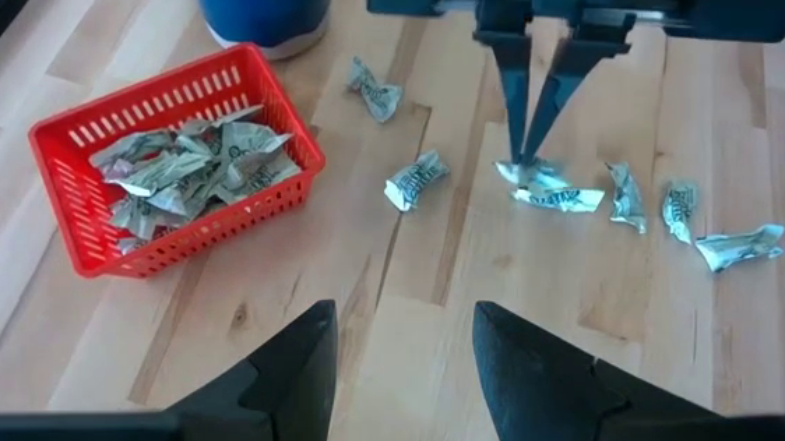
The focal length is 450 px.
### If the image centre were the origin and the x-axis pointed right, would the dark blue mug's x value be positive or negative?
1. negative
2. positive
1.

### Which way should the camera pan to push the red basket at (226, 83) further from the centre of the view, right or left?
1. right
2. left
1.

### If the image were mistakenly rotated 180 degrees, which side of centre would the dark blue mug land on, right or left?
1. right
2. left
1.

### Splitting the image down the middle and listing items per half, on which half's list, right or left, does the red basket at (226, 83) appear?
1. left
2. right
1.

